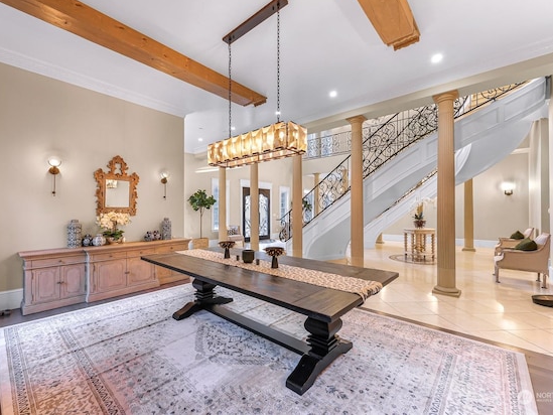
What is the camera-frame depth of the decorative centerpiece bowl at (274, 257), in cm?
277.0
